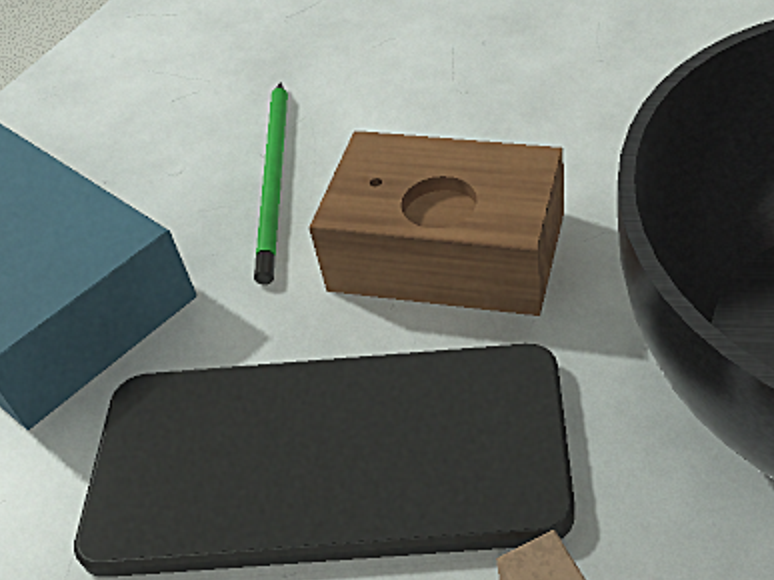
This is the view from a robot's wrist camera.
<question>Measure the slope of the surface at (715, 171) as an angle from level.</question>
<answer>about 65 degrees</answer>
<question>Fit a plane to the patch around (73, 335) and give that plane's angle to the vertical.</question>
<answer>about 0 degrees</answer>
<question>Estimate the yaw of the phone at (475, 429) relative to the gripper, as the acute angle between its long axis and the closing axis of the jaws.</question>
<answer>about 1 degree</answer>
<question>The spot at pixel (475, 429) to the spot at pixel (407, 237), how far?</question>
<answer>about 7.0 centimeters</answer>
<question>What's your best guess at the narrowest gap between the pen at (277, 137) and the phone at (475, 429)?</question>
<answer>about 4.2 centimeters</answer>
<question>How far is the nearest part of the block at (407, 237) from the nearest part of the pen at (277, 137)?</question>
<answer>about 2.0 centimeters</answer>
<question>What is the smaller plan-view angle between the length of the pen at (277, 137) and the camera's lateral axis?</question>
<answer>about 89 degrees</answer>
